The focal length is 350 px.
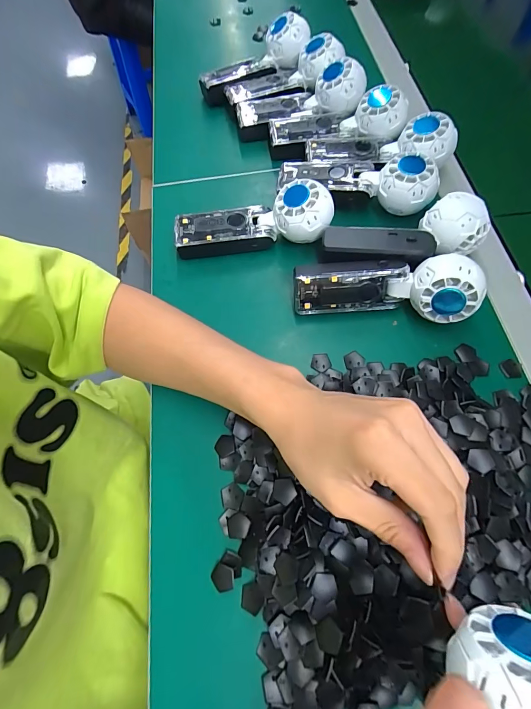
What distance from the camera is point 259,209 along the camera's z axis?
0.37 meters

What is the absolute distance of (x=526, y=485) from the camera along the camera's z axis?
289 mm

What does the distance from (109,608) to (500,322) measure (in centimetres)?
49.5

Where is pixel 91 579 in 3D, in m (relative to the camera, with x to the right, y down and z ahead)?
(-0.180, 0.229, 0.385)

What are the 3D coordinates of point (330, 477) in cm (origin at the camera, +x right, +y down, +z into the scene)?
(3.6, 6.8, 20.4)

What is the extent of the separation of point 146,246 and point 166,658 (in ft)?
3.18

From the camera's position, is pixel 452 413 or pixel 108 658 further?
pixel 108 658

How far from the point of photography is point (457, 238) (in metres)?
0.32

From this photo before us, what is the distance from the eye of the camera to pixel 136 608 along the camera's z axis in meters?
0.42

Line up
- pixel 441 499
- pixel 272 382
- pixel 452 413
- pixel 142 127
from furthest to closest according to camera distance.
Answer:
pixel 142 127, pixel 452 413, pixel 272 382, pixel 441 499

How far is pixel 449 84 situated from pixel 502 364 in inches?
31.44

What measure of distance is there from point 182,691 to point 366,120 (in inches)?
22.64

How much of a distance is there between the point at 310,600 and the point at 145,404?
0.35 meters

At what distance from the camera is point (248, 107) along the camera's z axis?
43.7 centimetres

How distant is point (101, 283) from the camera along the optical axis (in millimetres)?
309

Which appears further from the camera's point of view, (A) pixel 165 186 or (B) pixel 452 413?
(A) pixel 165 186

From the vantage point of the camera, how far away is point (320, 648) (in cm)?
25.4

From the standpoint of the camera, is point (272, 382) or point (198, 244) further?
point (198, 244)

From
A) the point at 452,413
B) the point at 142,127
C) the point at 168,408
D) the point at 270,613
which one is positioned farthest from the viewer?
the point at 142,127

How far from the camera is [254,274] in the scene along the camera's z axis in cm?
37.8

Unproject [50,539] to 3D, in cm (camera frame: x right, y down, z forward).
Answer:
(-17.5, 14.8, 30.0)

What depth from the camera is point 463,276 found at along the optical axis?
0.29 metres

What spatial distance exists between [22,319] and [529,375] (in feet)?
1.41
